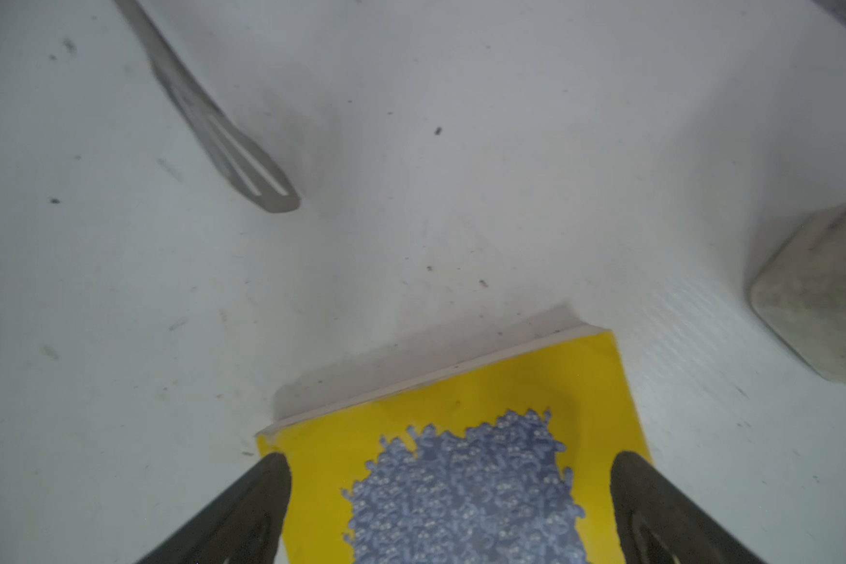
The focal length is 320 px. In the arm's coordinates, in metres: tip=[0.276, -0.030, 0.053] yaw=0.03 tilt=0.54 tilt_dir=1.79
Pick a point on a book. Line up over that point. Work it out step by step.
Book: pixel (453, 468)
Going straight down, the gripper lands at: (435, 438)
Offset right in the picture: about 0.007 m
Offset up in the picture: about -0.010 m
Picture right, in the arm's axes = (cos(yaw), sin(yaw)) = (cos(0.03), sin(0.03)) = (1.000, 0.030)
Picture up, in the arm's axes = (-sin(yaw), cos(yaw)) = (-0.030, 1.000)
Move = offset right * picture right + offset up * picture up = 0.007 * (1.000, 0.030) + (-0.010) * (-0.030, 1.000) = (0.007, -0.010) m
New position = tip + move = (0.276, -0.030) + (0.007, -0.010) = (0.283, -0.040) m
Distance to move = sqrt(0.007^2 + (-0.010)^2) = 0.012 m
Lined up already (within 0.02 m)? 0.012 < 0.02, so yes
